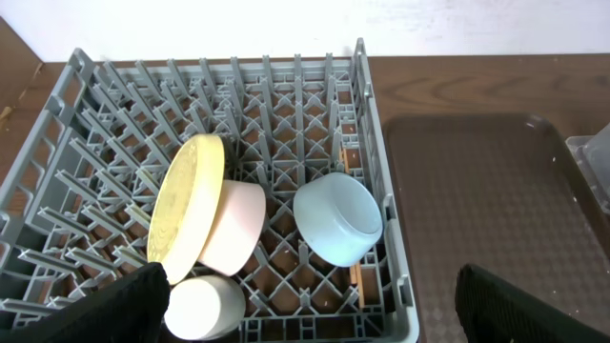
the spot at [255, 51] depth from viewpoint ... 0.631 m
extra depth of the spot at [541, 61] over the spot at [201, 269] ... 0.219 m
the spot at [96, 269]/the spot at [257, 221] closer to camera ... the spot at [257, 221]
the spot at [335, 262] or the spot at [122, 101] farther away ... the spot at [122, 101]
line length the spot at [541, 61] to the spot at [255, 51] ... 0.586 m
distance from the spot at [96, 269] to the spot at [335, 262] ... 0.318 m
